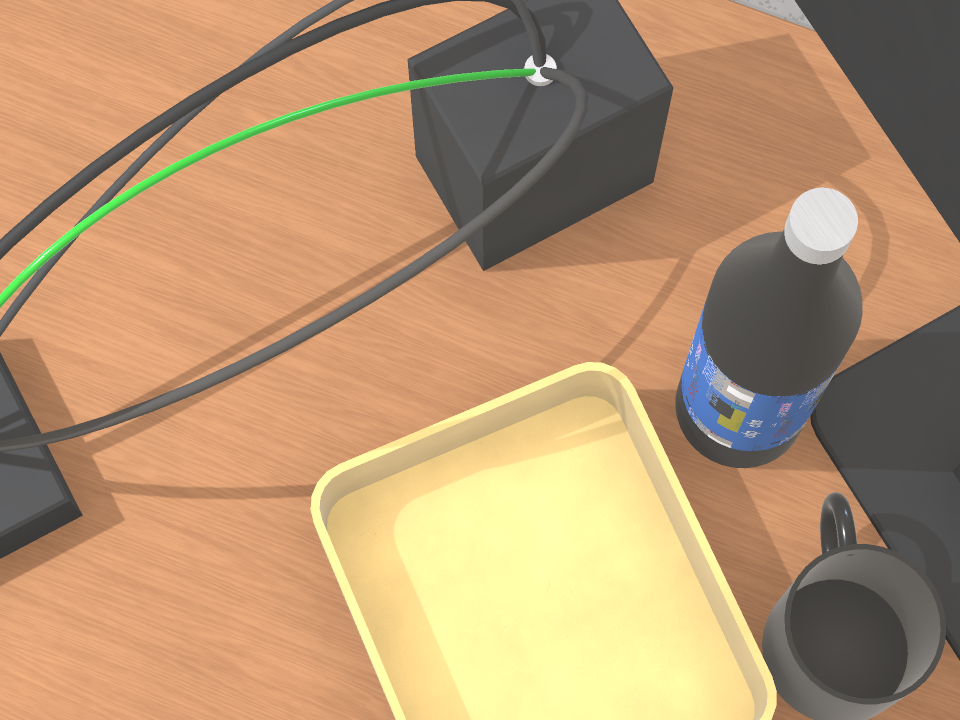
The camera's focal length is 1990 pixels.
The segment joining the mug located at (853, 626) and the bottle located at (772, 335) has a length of 243 mm.
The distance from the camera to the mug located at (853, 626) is 1121 mm.
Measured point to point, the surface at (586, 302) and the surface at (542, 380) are 90 mm apart.
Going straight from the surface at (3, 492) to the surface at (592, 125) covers 384 mm.
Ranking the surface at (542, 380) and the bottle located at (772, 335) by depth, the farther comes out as the surface at (542, 380).
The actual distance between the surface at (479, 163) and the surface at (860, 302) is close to 217 mm.
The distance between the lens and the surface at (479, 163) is 1059 mm.
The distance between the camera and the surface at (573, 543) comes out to 1136 mm.
